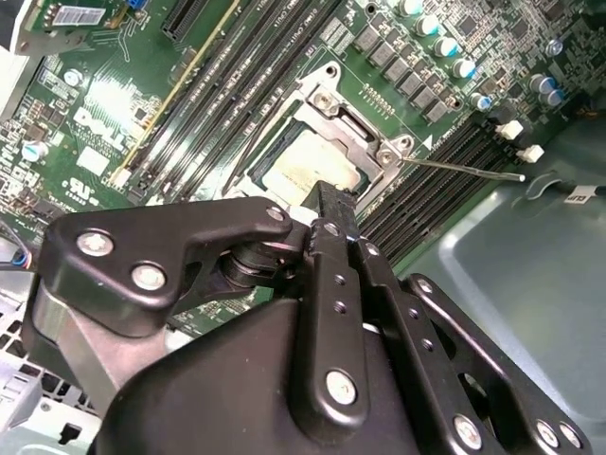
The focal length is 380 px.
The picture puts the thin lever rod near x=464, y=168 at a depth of 209 mm.
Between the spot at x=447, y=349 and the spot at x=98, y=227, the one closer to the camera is the spot at x=98, y=227.
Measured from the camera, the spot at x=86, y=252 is 67 mm away.
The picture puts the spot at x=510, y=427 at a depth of 83 mm.
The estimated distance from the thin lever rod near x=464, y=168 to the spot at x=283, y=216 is 135 mm.
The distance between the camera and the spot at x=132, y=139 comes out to 194 mm.
